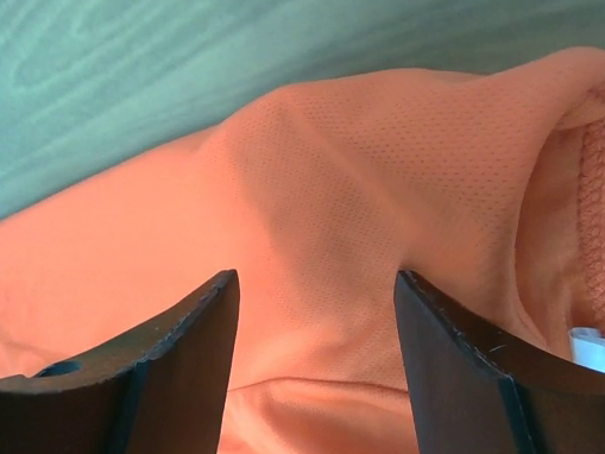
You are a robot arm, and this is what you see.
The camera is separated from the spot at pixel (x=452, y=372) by 95 millimetres.
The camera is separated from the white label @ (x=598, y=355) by 129 millimetres.
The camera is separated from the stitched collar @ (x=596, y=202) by 122 millimetres.
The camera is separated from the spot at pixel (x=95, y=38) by 184 millimetres.
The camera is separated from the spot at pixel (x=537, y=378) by 72 millimetres.
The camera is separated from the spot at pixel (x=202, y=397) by 112 millimetres.
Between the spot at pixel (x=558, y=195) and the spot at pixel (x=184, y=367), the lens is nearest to the spot at pixel (x=184, y=367).
